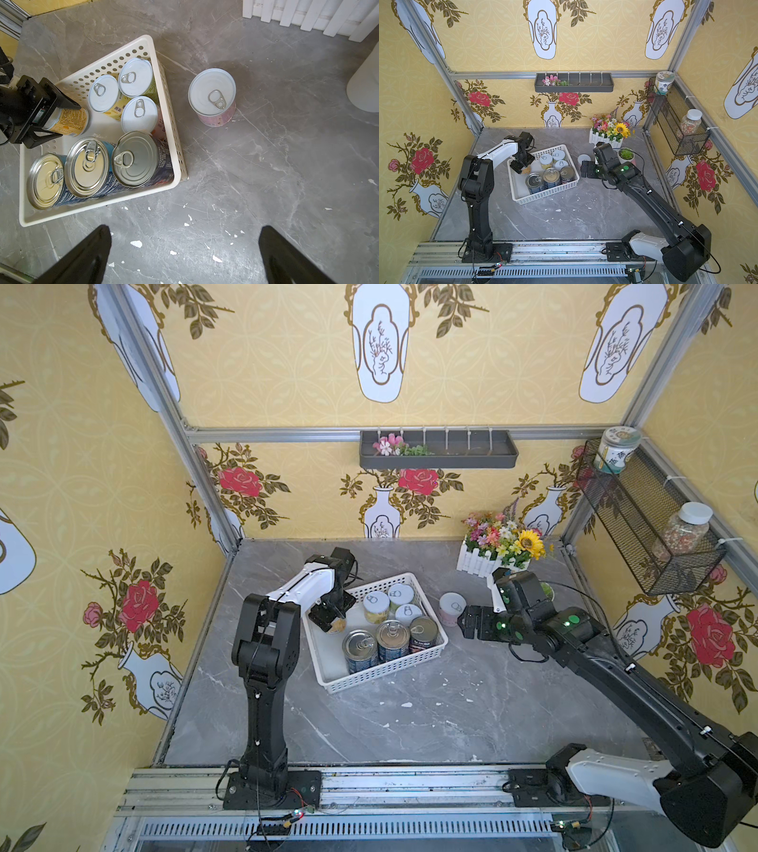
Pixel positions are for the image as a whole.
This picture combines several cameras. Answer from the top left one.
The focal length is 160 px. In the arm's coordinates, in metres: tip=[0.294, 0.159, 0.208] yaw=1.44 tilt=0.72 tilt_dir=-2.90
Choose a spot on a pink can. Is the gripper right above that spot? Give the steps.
Pink can: pixel (213, 98)
Where the gripper would land: (215, 196)
Error right in the image: about 0.008 m
Error up in the image: about 0.146 m
Image right, in the arm's axes = (cos(yaw), sin(yaw)) = (cos(1.44), sin(1.44)) = (0.130, 0.991)
Image up, in the arm's axes = (-sin(yaw), cos(yaw)) = (-0.991, 0.130)
Move = error right * image right + error up * image up = 0.008 * (0.130, 0.991) + 0.146 * (-0.991, 0.130) = (-0.144, 0.027) m
Target = tip + move = (0.294, 0.159) + (-0.144, 0.027) = (0.150, 0.186) m
Distance to move = sqrt((-0.144)^2 + 0.027^2) = 0.147 m
Lined up (within 0.02 m)? 0.147 >= 0.02, so no
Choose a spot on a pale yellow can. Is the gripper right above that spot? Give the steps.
Pale yellow can: pixel (71, 120)
Where the gripper would land: (215, 196)
Error right in the image: about -0.302 m
Error up in the image: about 0.144 m
Image right, in the arm's axes = (cos(yaw), sin(yaw)) = (cos(1.44), sin(1.44)) = (0.130, 0.991)
Image up, in the arm's axes = (-sin(yaw), cos(yaw)) = (-0.991, 0.130)
Move = error right * image right + error up * image up = -0.302 * (0.130, 0.991) + 0.144 * (-0.991, 0.130) = (-0.182, -0.281) m
Target = tip + move = (0.294, 0.159) + (-0.182, -0.281) = (0.112, -0.122) m
Distance to move = sqrt((-0.182)^2 + (-0.281)^2) = 0.335 m
Lined up (within 0.02 m)? 0.335 >= 0.02, so no
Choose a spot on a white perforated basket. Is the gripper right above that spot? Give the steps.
White perforated basket: pixel (99, 128)
Where the gripper would land: (215, 196)
Error right in the image: about -0.272 m
Error up in the image: about 0.140 m
Image right, in the arm's axes = (cos(yaw), sin(yaw)) = (cos(1.44), sin(1.44)) = (0.130, 0.991)
Image up, in the arm's axes = (-sin(yaw), cos(yaw)) = (-0.991, 0.130)
Move = error right * image right + error up * image up = -0.272 * (0.130, 0.991) + 0.140 * (-0.991, 0.130) = (-0.174, -0.251) m
Target = tip + move = (0.294, 0.159) + (-0.174, -0.251) = (0.120, -0.092) m
Distance to move = sqrt((-0.174)^2 + (-0.251)^2) = 0.305 m
Lined up (within 0.02 m)? 0.305 >= 0.02, so no
